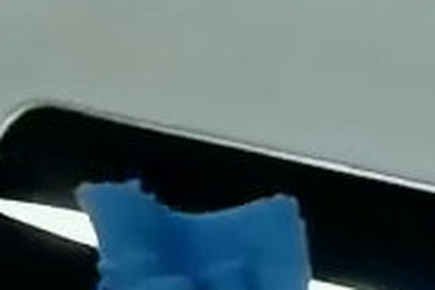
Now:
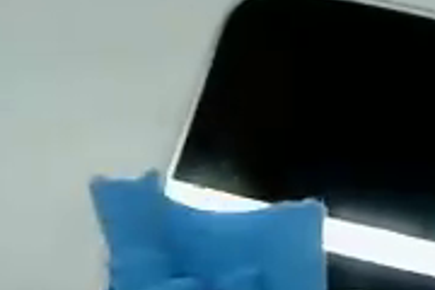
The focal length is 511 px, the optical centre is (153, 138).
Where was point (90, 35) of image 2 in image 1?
out of view
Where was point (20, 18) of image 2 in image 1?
out of view
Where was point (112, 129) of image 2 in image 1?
out of view
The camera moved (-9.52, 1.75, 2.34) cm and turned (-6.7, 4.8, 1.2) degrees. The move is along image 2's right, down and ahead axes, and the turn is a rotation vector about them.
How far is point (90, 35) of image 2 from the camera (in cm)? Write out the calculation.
Same point in image 1: out of view, so can't triangulate
Estimated depth: about 18.6 cm
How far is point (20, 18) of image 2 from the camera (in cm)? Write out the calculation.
Same point in image 1: out of view, so can't triangulate
Estimated depth: about 20.1 cm
